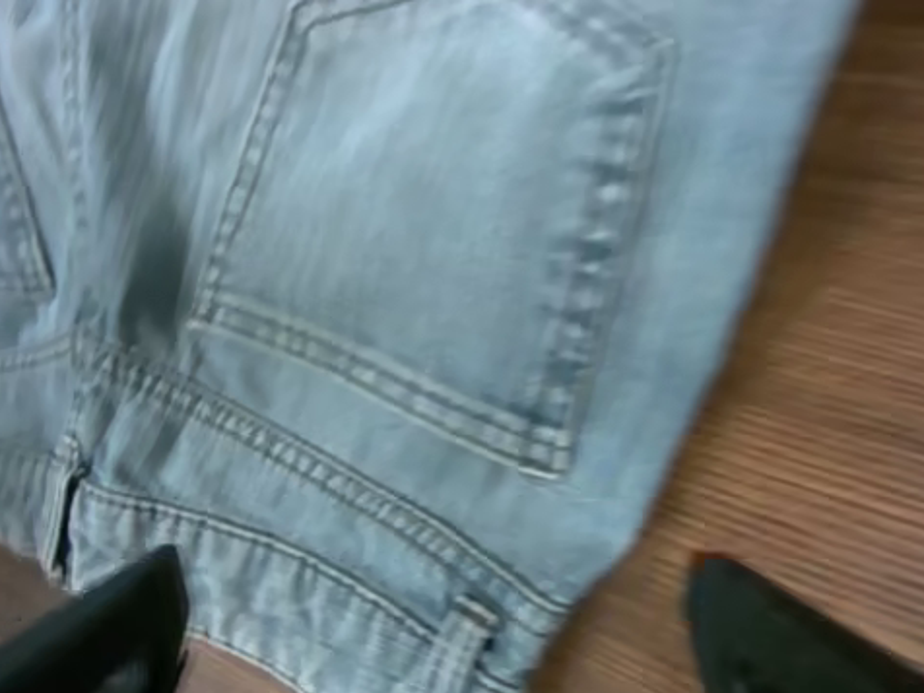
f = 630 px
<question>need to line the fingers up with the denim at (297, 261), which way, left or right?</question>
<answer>Left</answer>
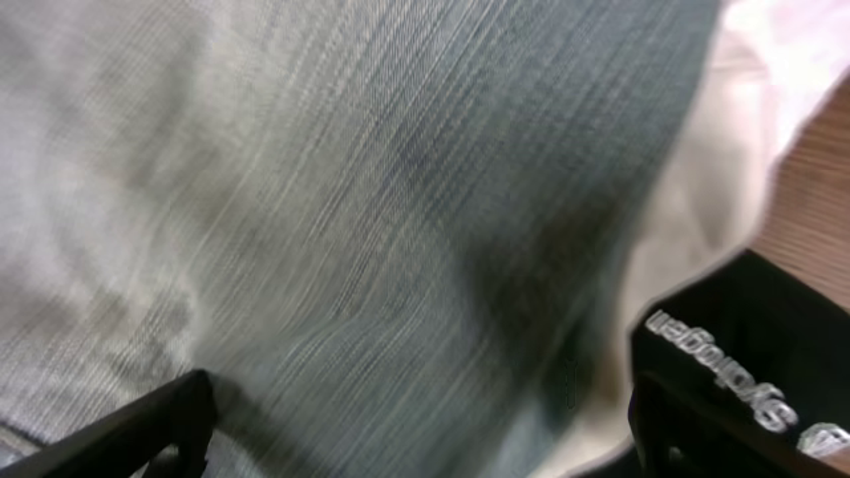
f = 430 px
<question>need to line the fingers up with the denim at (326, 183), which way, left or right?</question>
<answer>Left</answer>
